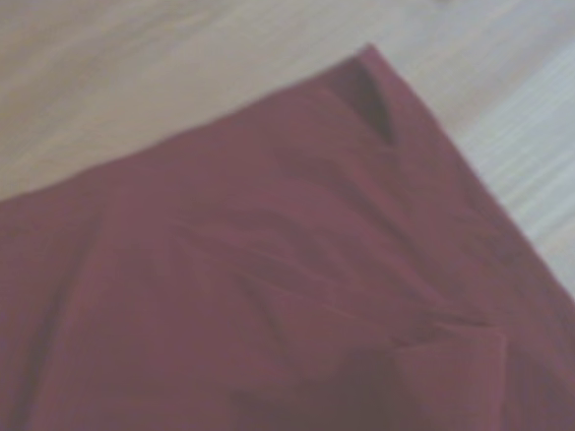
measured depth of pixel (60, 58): 20.6 centimetres
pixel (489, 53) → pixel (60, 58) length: 14.4 centimetres
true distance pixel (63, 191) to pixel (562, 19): 17.6 centimetres
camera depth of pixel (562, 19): 21.0 centimetres
